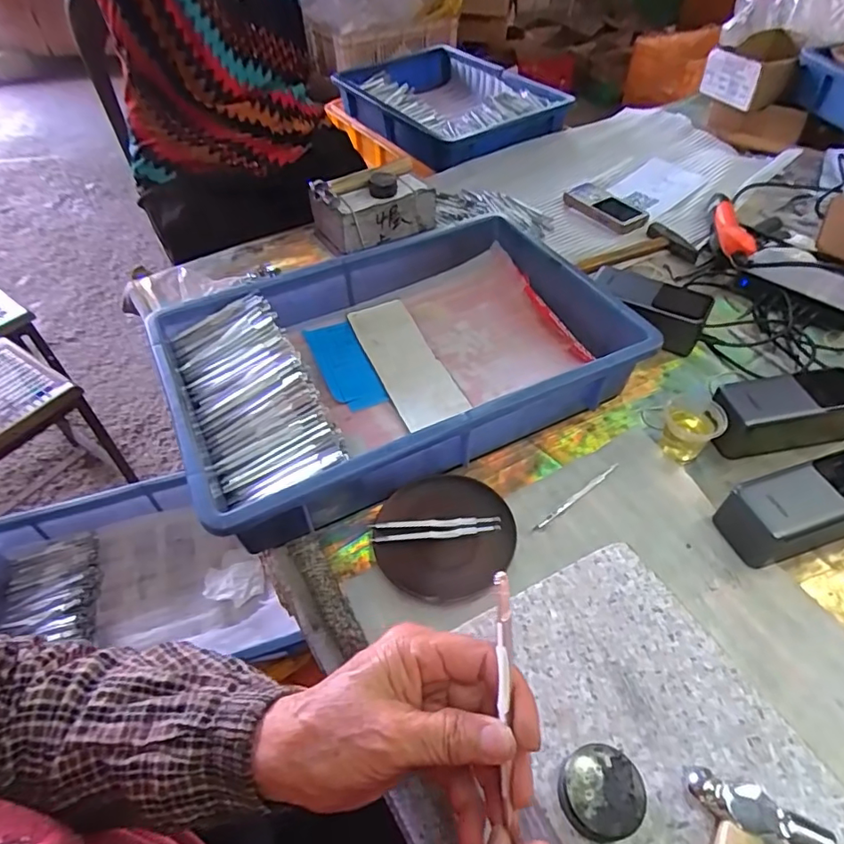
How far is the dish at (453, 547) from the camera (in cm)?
44.3
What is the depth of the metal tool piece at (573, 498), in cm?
46.5
